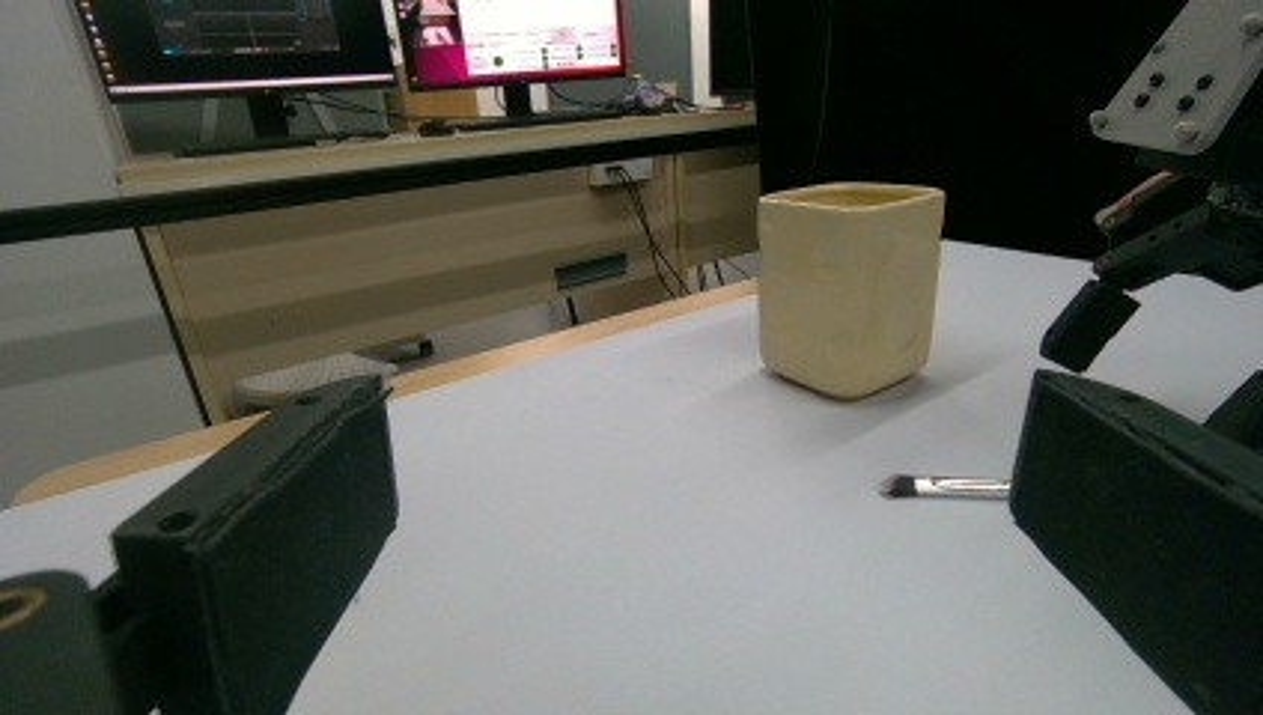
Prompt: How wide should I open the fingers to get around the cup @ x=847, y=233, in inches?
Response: approx. 3.8 inches

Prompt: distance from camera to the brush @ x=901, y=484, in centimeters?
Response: approx. 28.6 centimeters

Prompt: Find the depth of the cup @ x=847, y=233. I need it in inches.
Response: approx. 12.9 inches

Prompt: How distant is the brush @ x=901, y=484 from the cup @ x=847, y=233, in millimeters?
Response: approx. 126 millimeters

